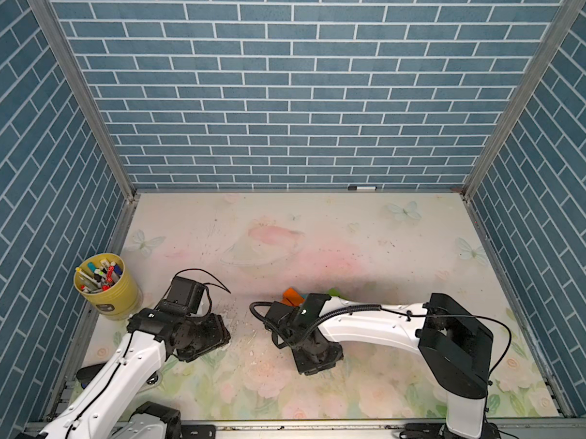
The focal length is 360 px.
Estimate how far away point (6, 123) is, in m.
0.722
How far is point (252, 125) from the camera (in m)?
1.073
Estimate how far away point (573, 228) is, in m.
0.822
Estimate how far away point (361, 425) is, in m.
0.788
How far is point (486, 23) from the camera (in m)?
0.854
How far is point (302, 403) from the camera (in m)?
0.811
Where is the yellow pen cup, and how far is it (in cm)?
(104, 280), 90.0 cm
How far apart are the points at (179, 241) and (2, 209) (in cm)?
46.7
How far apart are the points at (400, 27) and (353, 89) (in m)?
0.187
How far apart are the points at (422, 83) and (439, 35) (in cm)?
12.5
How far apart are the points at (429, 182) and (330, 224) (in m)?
0.407
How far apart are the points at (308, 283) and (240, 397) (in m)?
0.344
